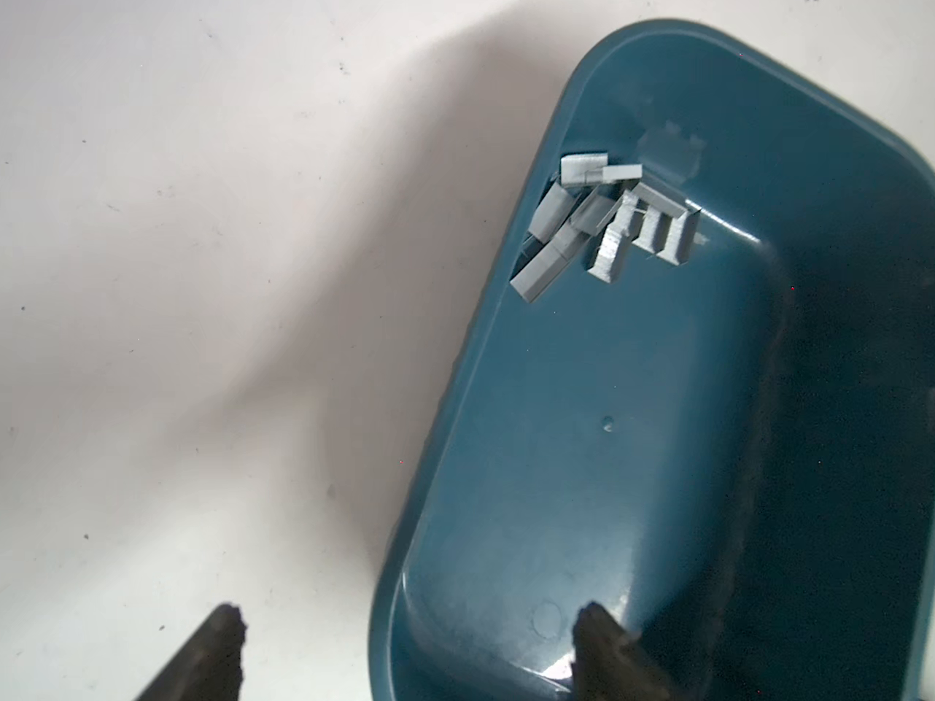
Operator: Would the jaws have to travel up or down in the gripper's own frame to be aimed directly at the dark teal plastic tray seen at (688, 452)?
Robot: Down.
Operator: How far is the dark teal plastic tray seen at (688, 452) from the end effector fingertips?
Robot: About 17.6cm.
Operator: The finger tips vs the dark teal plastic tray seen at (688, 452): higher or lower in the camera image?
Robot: Lower.
